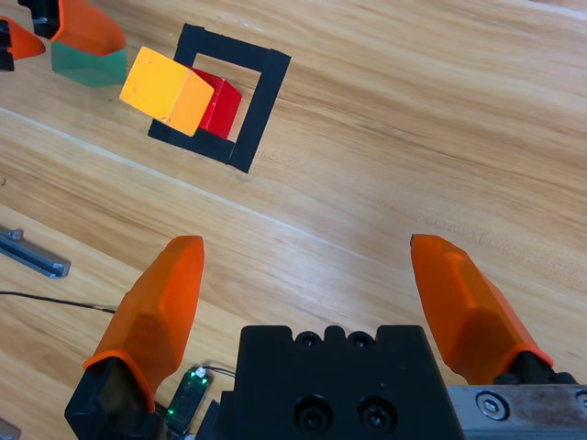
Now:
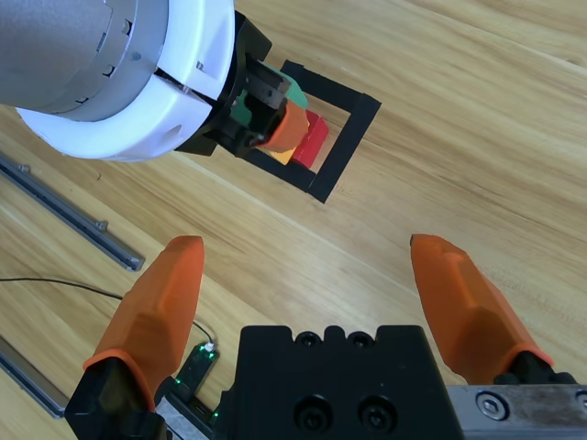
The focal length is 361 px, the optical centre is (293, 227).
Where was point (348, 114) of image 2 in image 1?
[259, 73]
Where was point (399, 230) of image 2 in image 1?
[328, 189]
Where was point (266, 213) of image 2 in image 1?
[189, 192]
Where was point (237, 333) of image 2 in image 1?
hidden
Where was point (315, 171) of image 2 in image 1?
[234, 140]
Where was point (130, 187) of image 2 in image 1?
[41, 188]
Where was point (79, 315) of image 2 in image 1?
[9, 336]
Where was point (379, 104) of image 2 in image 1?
[288, 58]
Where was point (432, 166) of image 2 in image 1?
[351, 116]
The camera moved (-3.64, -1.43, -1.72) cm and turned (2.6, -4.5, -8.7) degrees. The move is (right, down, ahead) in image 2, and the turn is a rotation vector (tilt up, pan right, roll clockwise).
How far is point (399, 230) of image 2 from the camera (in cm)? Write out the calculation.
In image 1: (328, 189)
Lens distortion: small
With the camera's turn undone = (328, 189) rotated by (-2.6, 4.5, 8.7) degrees = (361, 213)
Disparity in x = 361 - 399 = -38 px
Pixels from centre = 361 - 293 = 68 px
Depth = (focal length * move right - pixels from centre * move ahead) / disparity = (361 * (-3.64) - 68 * (-1.72)) / (-38) = (-1314.04 - (-116.96)) / (-38) = -1197.08 / (-38) = 31.5 cm
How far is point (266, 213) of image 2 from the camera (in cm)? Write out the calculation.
In image 1: (189, 192)
Lens distortion: small
With the camera's turn undone = (189, 192) rotated by (-2.6, 4.5, 8.7) degrees = (224, 196)
Disparity in x = 224 - 266 = -42 px
Pixels from centre = 224 - 293 = -69 px
Depth = (focal length * move right - pixels from centre * move ahead) / disparity = (361 * (-3.64) - (-69) * (-1.72)) / (-42) = (-1314.04 - 118.68) / (-42) = -1432.72 / (-42) = 34.1 cm
